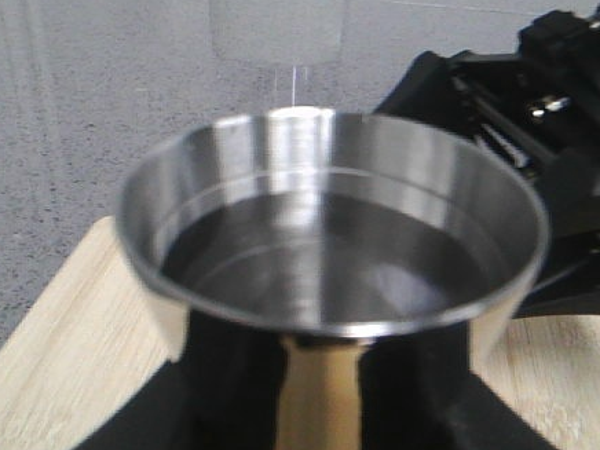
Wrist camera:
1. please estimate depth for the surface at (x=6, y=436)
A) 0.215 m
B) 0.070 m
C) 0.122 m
A
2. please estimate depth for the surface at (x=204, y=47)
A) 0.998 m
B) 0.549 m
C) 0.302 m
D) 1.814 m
B
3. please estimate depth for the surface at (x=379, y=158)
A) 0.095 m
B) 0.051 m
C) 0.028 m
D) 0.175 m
A
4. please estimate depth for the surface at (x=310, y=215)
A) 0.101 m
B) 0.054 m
A
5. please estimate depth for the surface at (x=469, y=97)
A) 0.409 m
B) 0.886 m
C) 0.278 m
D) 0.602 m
C
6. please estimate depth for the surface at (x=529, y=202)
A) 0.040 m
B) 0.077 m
B
